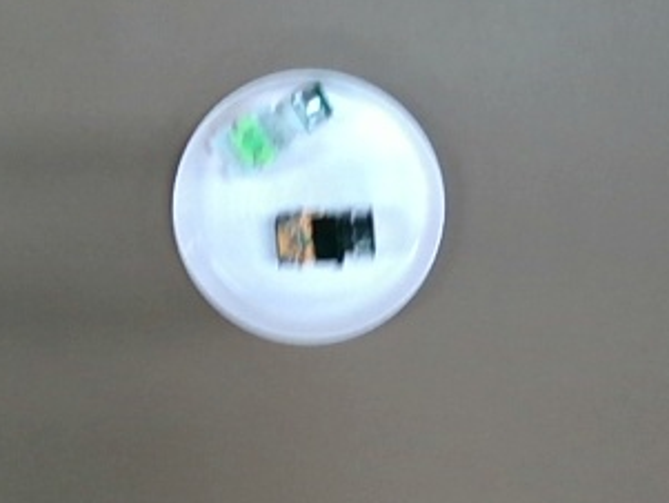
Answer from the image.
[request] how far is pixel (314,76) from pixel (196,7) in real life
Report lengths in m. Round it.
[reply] 0.09
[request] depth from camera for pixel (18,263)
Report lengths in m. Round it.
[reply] 0.61
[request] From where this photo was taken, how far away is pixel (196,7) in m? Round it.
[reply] 0.58
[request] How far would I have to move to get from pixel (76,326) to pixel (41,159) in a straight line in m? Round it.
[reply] 0.12
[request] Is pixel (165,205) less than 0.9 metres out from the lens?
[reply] Yep.
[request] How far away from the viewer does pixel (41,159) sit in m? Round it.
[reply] 0.60
